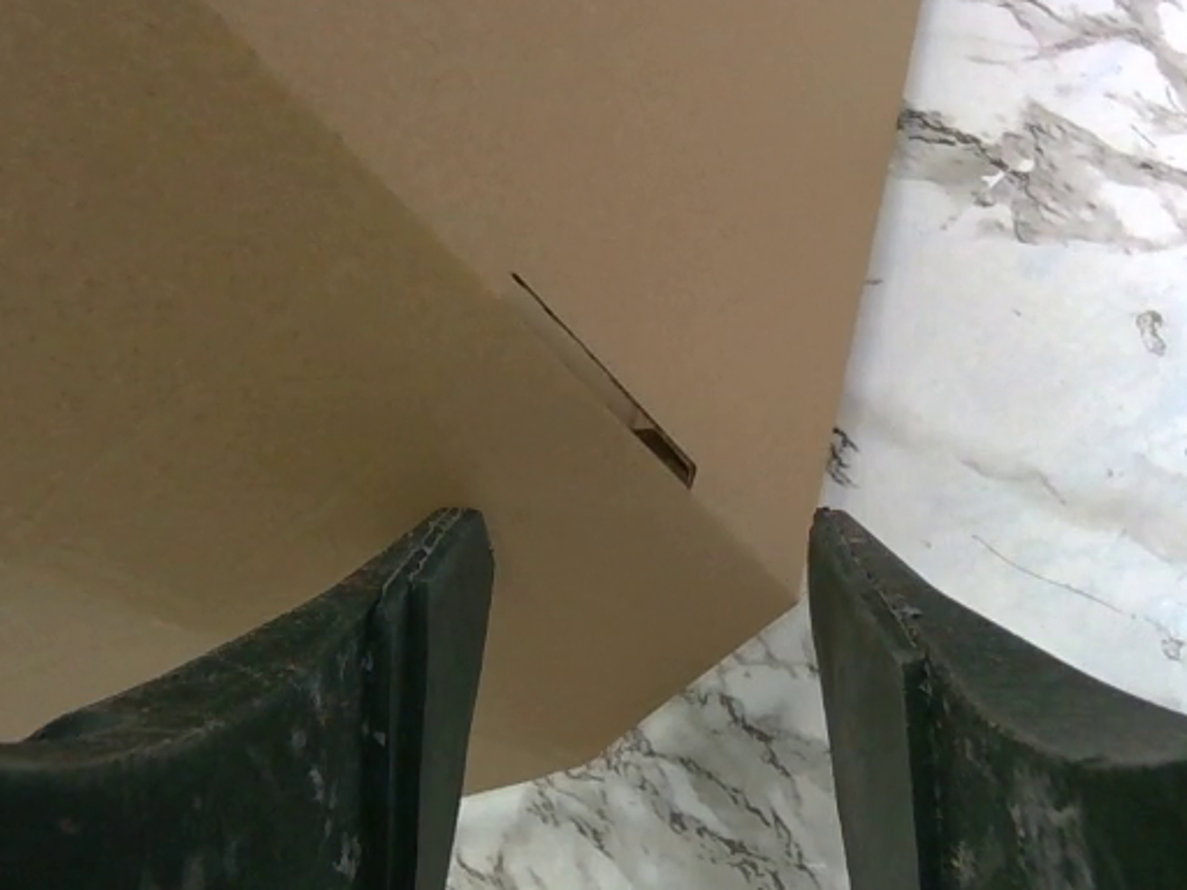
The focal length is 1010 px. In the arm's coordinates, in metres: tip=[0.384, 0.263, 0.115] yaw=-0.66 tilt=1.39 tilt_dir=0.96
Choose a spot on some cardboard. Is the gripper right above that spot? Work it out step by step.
Cardboard: at (323, 216)
Spot straight below the gripper: (749, 659)
Offset right in the picture ≈ -0.018 m
Offset up in the picture ≈ 0.015 m
Picture right, in the arm's axes = (cos(yaw), sin(yaw)) = (cos(-0.66), sin(-0.66)) = (0.790, -0.613)
Picture up, in the arm's axes = (-sin(yaw), cos(yaw)) = (0.613, 0.790)
Move = offset right · picture right + offset up · picture up = -0.018 · (0.790, -0.613) + 0.015 · (0.613, 0.790) = (-0.005, 0.023) m
Goal = tip + move = (0.384, 0.263) + (-0.005, 0.023) = (0.379, 0.286) m
Length of the move = √((-0.005)² + 0.023²) = 0.024 m
Lined up (within 0.02 m)? 0.024 ≥ 0.02, so no
